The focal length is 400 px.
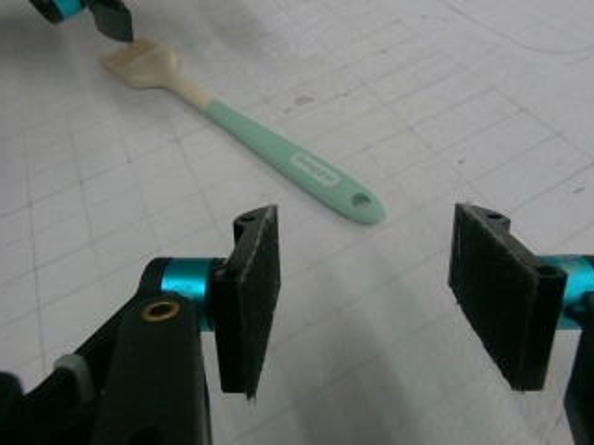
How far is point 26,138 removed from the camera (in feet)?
0.72

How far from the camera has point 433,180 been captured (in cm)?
15.8

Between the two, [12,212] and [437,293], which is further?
[12,212]

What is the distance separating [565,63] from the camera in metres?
0.18

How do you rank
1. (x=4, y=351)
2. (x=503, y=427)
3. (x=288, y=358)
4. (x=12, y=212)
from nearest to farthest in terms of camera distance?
(x=503, y=427) < (x=288, y=358) < (x=4, y=351) < (x=12, y=212)

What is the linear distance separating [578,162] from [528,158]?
0.060 ft

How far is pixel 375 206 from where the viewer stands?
15.4cm

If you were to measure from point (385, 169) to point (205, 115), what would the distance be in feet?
0.32

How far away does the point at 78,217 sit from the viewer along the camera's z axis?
0.18 metres

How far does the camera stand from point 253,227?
0.301 ft

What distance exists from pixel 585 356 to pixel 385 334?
67 millimetres

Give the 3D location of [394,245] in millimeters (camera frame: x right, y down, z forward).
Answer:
(35, 8, 144)

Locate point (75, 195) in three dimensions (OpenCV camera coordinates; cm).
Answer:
(-10.0, -1.2, 18.8)

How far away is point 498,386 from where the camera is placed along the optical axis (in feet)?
0.37

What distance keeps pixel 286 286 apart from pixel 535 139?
0.12 m

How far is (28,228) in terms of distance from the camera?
181 mm

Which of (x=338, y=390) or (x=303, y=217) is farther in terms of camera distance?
(x=303, y=217)

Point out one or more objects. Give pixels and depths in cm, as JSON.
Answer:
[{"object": "brush", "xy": [297, 160], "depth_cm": 17.6}]
